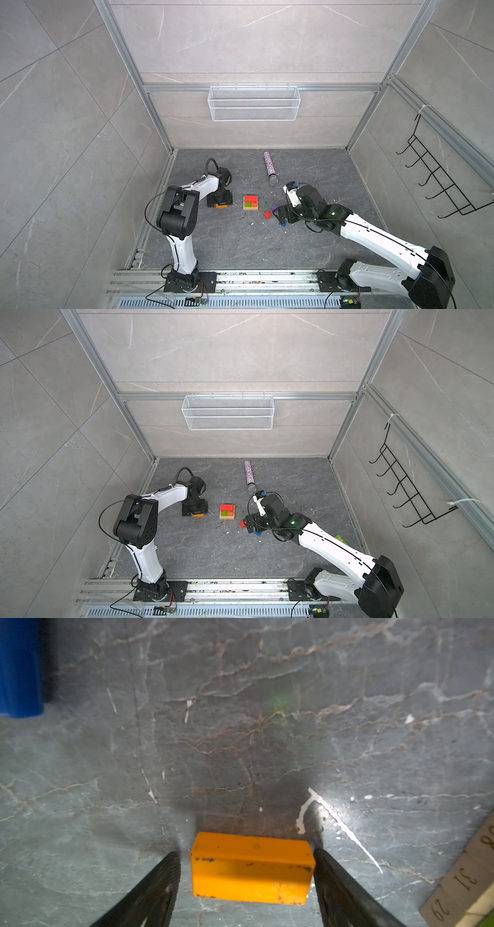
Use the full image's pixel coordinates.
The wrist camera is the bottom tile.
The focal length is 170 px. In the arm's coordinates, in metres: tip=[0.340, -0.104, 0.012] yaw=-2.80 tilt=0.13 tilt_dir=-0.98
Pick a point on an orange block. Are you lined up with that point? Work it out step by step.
Orange block: pixel (251, 868)
Going straight down, the gripper lands at: (245, 864)
Offset right in the picture: about 0.003 m
Offset up in the picture: about 0.011 m, after correcting for the viewing angle (in raw pixels, the point is below the landing spot)
Picture right, in the arm's axes = (cos(yaw), sin(yaw)) = (cos(-2.80), sin(-2.80)) = (-0.942, -0.335)
Picture up, in the arm's axes = (-sin(yaw), cos(yaw)) = (0.335, -0.942)
Move = offset right * picture right + offset up * picture up = 0.003 * (-0.942, -0.335) + 0.011 * (0.335, -0.942) = (0.001, -0.011) m
New position = tip + move = (0.340, -0.104) + (0.001, -0.011) = (0.341, -0.115) m
Length of the move = sqrt(0.001^2 + (-0.011)^2) = 0.011 m
Lined up (within 0.02 m)? 0.011 < 0.02, so yes
